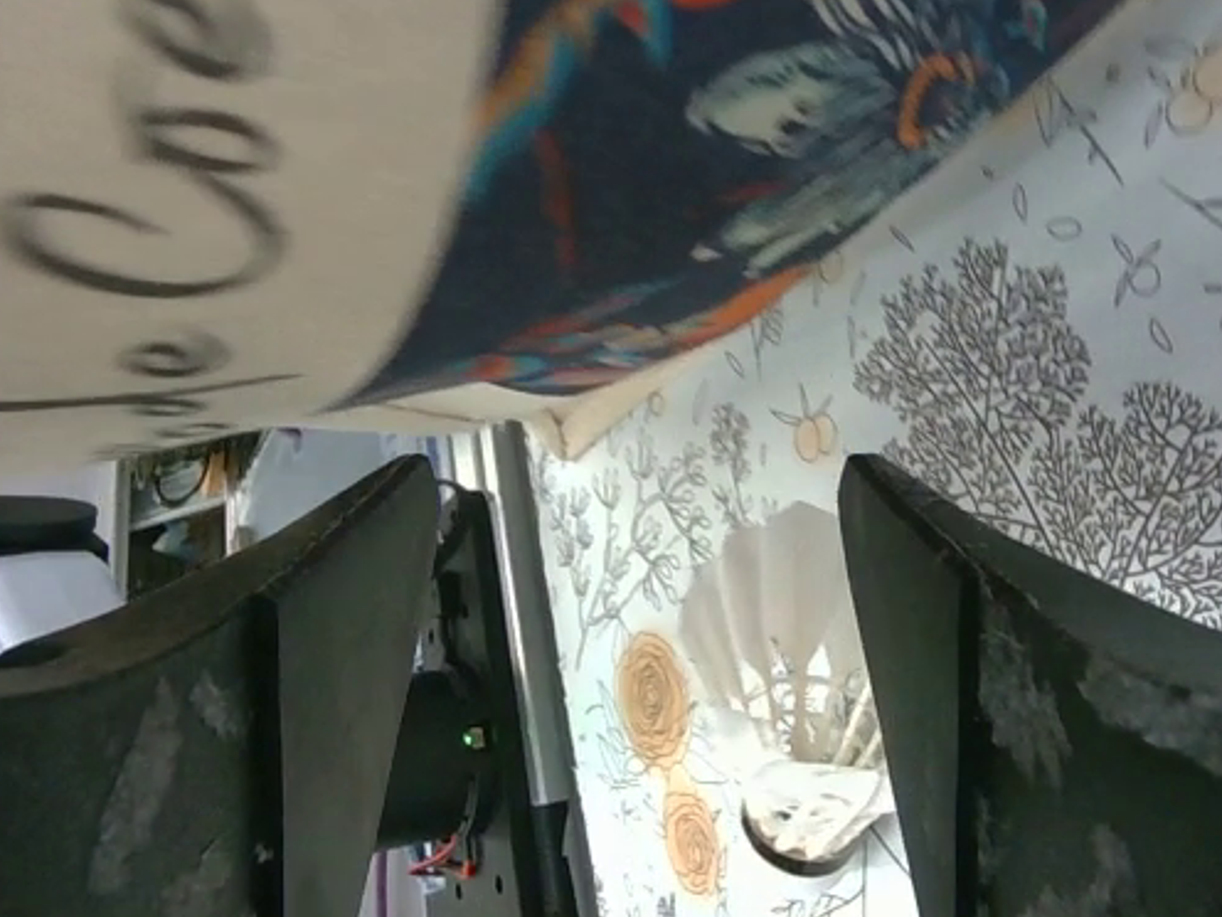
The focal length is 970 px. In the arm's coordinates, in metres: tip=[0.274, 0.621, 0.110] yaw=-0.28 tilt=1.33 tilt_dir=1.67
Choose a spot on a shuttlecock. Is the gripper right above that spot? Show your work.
Shuttlecock: pixel (767, 627)
Where the gripper would land: (631, 478)
Error right in the image: about -0.075 m (as if seen from straight overhead; perspective puts the point's pixel right of the landing spot)
Error up in the image: about -0.025 m
Image right, in the arm's axes = (cos(yaw), sin(yaw)) = (cos(-0.28), sin(-0.28)) = (0.961, -0.276)
Image up, in the arm's axes = (-sin(yaw), cos(yaw)) = (0.276, 0.961)
Move = error right * image right + error up * image up = -0.075 * (0.961, -0.276) + (-0.025) * (0.276, 0.961) = (-0.079, -0.003) m
New position = tip + move = (0.274, 0.621) + (-0.079, -0.003) = (0.195, 0.618) m
Length of the move = sqrt((-0.079)^2 + (-0.003)^2) = 0.079 m
Lined up (within 0.02 m)? 0.079 >= 0.02, so no
